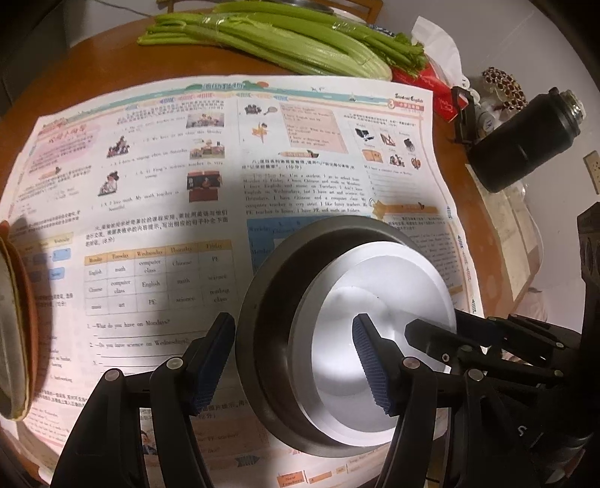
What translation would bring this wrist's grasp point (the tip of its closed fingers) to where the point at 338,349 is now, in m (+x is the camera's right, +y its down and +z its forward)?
(0.028, 0.026, 0.012)

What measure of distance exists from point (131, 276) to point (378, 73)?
1.093 ft

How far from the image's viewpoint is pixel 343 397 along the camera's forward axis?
0.13m

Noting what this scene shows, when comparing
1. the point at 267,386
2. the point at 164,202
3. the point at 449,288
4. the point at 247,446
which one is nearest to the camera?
the point at 267,386

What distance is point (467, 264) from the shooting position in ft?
0.74

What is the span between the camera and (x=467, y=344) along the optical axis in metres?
0.10

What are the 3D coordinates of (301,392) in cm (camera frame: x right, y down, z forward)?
(0.2, 5.5, 8.4)

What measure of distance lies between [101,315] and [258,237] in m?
0.12

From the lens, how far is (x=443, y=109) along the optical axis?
315mm

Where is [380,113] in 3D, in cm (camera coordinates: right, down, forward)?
(10.7, -18.2, 24.0)

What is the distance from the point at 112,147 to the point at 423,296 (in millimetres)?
274

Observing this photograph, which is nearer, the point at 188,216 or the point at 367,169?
the point at 188,216

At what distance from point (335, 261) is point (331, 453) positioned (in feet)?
0.33

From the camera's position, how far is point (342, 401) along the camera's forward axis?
0.12m

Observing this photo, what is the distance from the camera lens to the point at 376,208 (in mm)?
199

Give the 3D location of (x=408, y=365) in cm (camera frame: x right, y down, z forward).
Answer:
(4.1, 4.0, 7.2)

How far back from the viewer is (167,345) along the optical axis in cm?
12.0

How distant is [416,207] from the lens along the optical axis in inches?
8.59

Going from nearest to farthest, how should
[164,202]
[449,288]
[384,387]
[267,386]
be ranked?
[384,387] → [267,386] → [164,202] → [449,288]

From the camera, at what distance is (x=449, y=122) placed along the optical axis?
0.33 metres

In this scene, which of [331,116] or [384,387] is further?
[331,116]

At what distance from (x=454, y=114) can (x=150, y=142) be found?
496 mm

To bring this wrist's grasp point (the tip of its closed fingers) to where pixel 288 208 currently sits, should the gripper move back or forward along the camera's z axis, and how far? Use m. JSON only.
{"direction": "forward", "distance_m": 0.041}

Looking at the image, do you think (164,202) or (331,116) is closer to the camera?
(164,202)

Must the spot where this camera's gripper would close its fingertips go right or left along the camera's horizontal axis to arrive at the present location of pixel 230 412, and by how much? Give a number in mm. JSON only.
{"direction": "left", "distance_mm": 42}

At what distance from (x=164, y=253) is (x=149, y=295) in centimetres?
2.9

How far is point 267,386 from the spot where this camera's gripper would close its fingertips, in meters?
0.05
